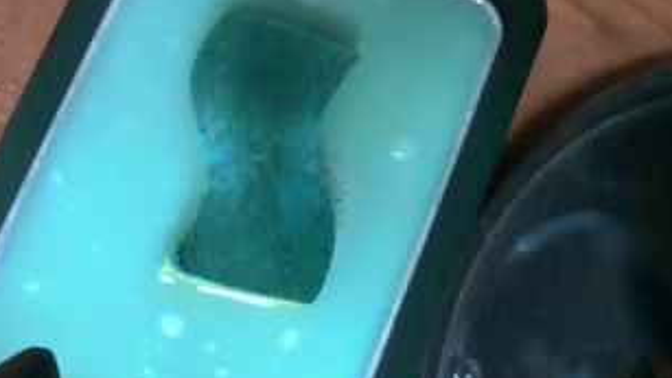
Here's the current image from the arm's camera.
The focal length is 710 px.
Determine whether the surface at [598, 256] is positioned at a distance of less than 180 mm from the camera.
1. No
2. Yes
1
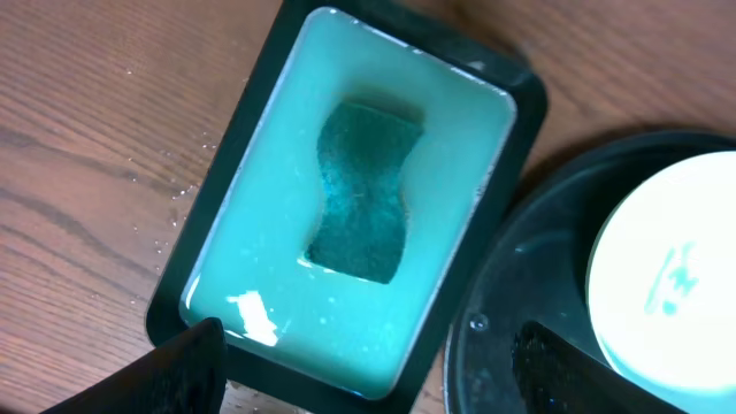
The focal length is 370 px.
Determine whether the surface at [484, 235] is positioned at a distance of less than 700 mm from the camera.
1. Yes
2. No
1
